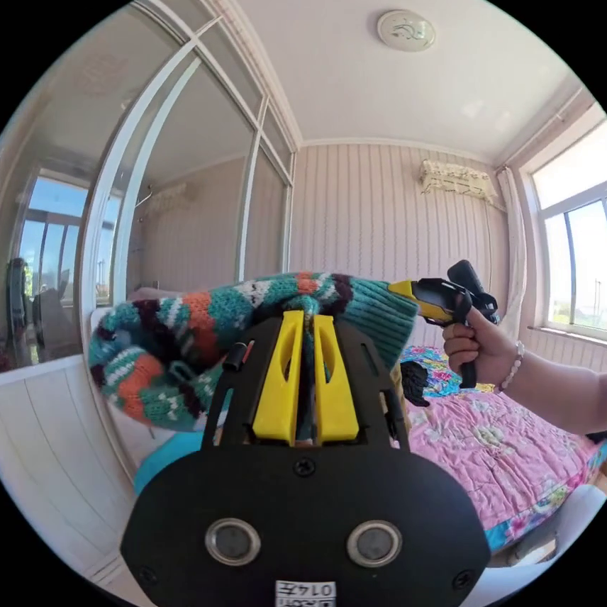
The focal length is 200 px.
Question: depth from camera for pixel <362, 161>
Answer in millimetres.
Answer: 2339 mm

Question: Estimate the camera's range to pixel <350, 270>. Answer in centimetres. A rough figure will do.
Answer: 246 cm

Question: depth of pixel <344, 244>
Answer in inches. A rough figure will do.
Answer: 99 in

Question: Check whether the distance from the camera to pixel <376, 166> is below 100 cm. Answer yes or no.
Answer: no

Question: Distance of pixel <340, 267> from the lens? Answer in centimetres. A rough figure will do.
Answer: 252 cm

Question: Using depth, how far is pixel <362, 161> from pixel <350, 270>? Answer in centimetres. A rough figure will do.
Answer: 160 cm

